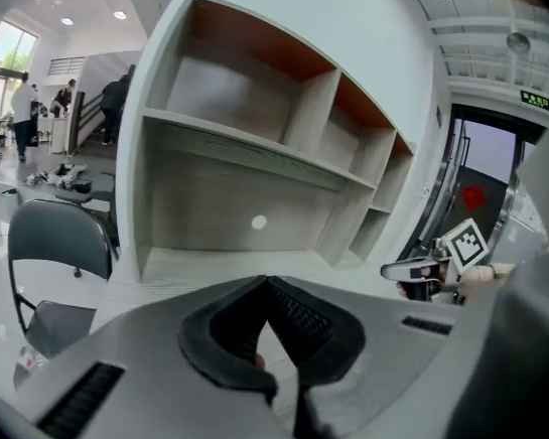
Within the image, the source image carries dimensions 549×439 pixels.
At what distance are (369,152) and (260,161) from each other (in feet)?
1.301

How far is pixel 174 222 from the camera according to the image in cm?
36.1

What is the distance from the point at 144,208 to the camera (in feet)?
0.835

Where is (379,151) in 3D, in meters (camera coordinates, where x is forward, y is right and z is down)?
(0.430, 0.359, -0.222)

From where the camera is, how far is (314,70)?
0.818 feet

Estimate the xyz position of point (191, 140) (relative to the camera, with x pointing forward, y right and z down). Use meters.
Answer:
(0.278, -0.180, -0.171)

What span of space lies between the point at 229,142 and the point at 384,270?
0.422m

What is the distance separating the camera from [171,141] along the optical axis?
260 mm

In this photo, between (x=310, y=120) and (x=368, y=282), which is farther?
(x=368, y=282)

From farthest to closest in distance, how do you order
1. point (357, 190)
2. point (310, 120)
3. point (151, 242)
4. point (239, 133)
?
point (357, 190), point (151, 242), point (310, 120), point (239, 133)

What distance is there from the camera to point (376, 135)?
17.06 inches

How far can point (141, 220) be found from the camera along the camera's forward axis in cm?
24.2

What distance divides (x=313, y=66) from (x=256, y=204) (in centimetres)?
38.7

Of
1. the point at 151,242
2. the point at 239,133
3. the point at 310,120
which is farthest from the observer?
the point at 151,242

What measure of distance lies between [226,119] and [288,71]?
0.671 ft

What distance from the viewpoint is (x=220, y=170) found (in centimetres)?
35.1

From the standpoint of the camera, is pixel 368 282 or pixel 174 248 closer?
pixel 174 248

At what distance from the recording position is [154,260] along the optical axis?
32.6cm

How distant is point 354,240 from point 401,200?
0.628m

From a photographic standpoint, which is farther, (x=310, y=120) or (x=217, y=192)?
(x=217, y=192)

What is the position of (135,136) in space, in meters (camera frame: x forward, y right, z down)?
(0.147, -0.197, -0.114)

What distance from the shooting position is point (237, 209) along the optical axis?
42.7 centimetres

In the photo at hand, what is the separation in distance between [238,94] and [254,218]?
0.346 meters
